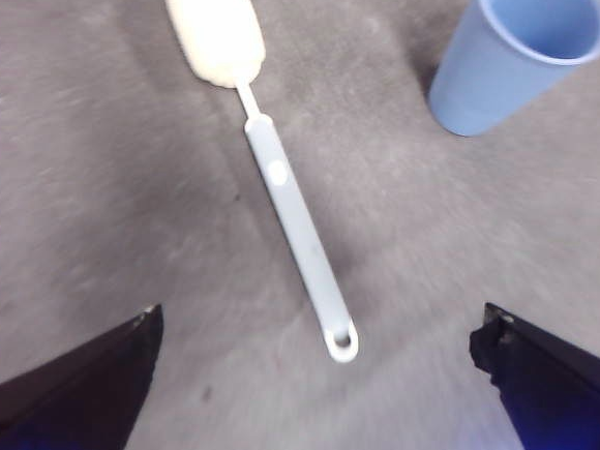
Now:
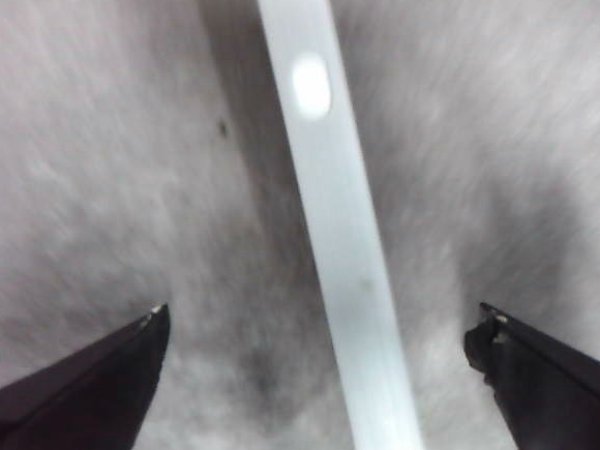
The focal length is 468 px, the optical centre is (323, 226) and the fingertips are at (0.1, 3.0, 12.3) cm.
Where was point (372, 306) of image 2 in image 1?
[319, 262]
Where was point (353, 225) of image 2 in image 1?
[305, 227]
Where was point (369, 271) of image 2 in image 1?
[314, 243]
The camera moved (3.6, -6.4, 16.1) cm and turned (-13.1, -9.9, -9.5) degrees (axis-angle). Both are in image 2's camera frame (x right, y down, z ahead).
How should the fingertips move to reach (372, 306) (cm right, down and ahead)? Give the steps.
Same point in image 1: (319, 262)
Lens distortion: small
With the camera's turn undone = (319, 262) rotated by (13.1, 9.9, 9.5) degrees = (404, 160)
Parallax in y = 160 - 306 = -146 px
Pixels from centre = 160 - 226 = -66 px
Depth = (focal length * move down - pixels from centre * move ahead) / parallax = (468 * (-6.4) - (-66) * 16.1) / (-146) = (-2995.2 - (-1062.6)) / (-146) = -1932.6 / (-146) = 13.2 cm
Right of the camera = (x - centre x) * depth / focal length = (372 - 323) * 13.2 / 468 = 1.4 cm
Down from the camera = (y - centre y) * depth / focal length = (306 - 226) * 13.2 / 468 = 2.3 cm
Offset = (right, down, depth) - fingertips = (1.4, 2.3, 13.2) - (0.1, 3.0, 12.3) = (1.3, -0.7, 0.9) cm
Between the fingers? maybe
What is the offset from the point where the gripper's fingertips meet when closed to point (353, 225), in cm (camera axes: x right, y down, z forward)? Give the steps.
Same point in image 1: (305, 227)
Lens distortion: small
With the camera's turn undone = (305, 227) rotated by (13.1, 9.9, 9.5) degrees = (396, 122)
Parallax in y = 122 - 225 = -103 px
Pixels from centre = 122 - 226 = -104 px
Depth = (focal length * move down - pixels from centre * move ahead) / parallax = (468 * (-6.4) - (-104) * 16.1) / (-103) = (-2995.2 - (-1674.4)) / (-103) = -1320.8 / (-103) = 12.8 cm
Right of the camera = (x - centre x) * depth / focal length = (353 - 323) * 12.8 / 468 = 0.8 cm
Down from the camera = (y - centre y) * depth / focal length = (225 - 226) * 12.8 / 468 = 0.0 cm
Offset = (right, down, depth) - fingertips = (0.8, 0.0, 12.8) - (0.1, 3.0, 12.3) = (0.7, -3.0, 0.5) cm
Between the fingers? no
